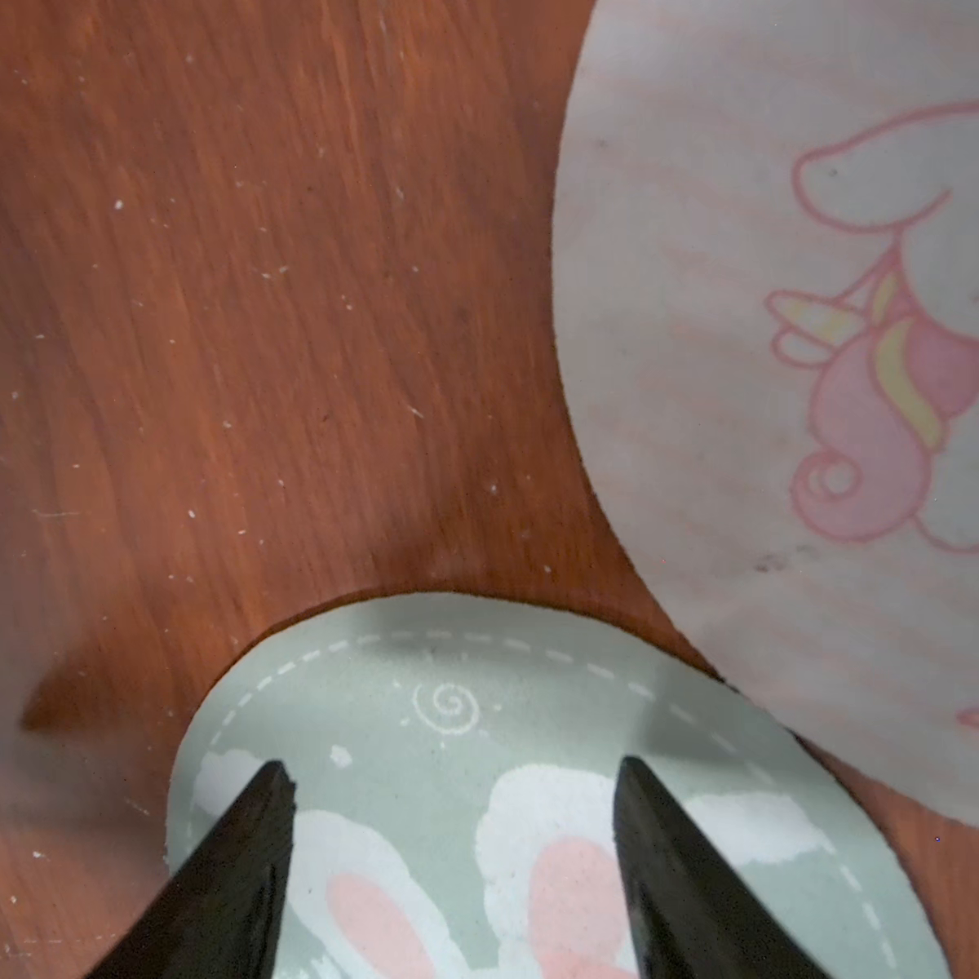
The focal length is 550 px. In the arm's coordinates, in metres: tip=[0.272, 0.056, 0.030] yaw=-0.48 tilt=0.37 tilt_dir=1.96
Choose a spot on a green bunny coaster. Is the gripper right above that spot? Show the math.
Green bunny coaster: at (445, 702)
Where the gripper would land: (493, 718)
Error right in the image ~ -0.011 m
Error up in the image ~ 0.001 m
Image right, in the arm's axes = (cos(yaw), sin(yaw)) = (cos(-0.48), sin(-0.48)) = (0.887, -0.462)
Image up, in the arm's axes = (-sin(yaw), cos(yaw)) = (0.462, 0.887)
Move = error right * image right + error up * image up = -0.011 * (0.887, -0.462) + 0.001 * (0.462, 0.887) = (-0.009, 0.006) m
New position = tip + move = (0.272, 0.056) + (-0.009, 0.006) = (0.263, 0.062) m
Distance to move = sqrt((-0.009)**2 + 0.006**2) = 0.011 m
Lined up (within 0.02 m)? 0.011 < 0.02, so yes
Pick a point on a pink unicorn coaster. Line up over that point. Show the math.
Pink unicorn coaster: at (971, 338)
Where the gripper would land: (493, 718)
Error right in the image ~ 0.069 m
Error up in the image ~ 0.072 m
Image right, in the arm's axes = (cos(yaw), sin(yaw)) = (cos(-0.48), sin(-0.48)) = (0.887, -0.462)
Image up, in the arm's axes = (-sin(yaw), cos(yaw)) = (0.462, 0.887)
Move = error right * image right + error up * image up = 0.069 * (0.887, -0.462) + 0.072 * (0.462, 0.887) = (0.094, 0.032) m
New position = tip + move = (0.272, 0.056) + (0.094, 0.032) = (0.366, 0.088) m
Distance to move = sqrt(0.094**2 + 0.032**2) = 0.099 m
Already lined up (within 0.02 m)? 0.099 >= 0.02, so no
